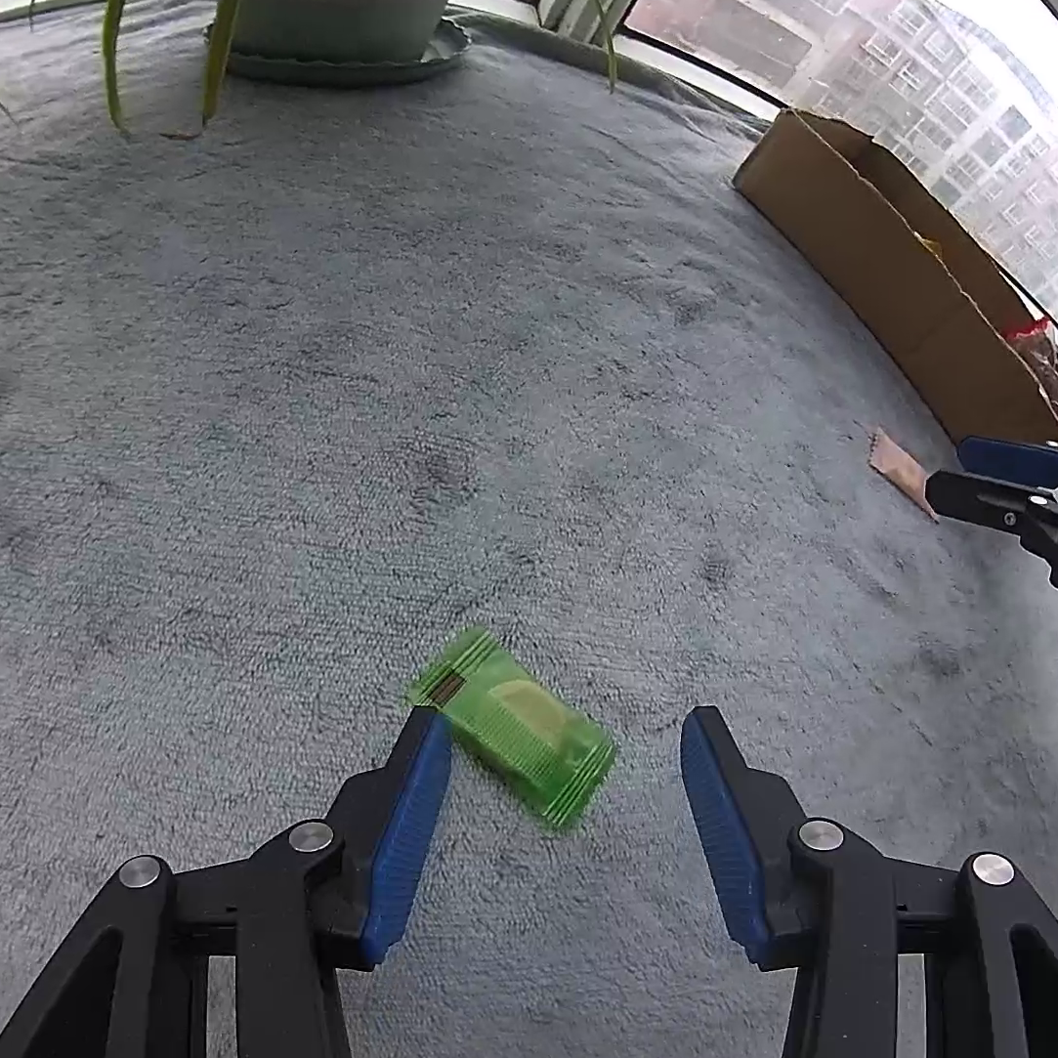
(1) which way does the cardboard box at (840, 196) move in the image to get to the green snack packet at (547, 747), up or down?
Solution: down
(2) Is the green snack packet at (547, 747) a place that the cardboard box at (840, 196) reaches by moving closer to the camera or farther from the camera?
Solution: closer
(3) I'm trying to figure out the layout here. Is the green snack packet at (547, 747) on the left or the right of the cardboard box at (840, 196) in the photo?
Solution: left
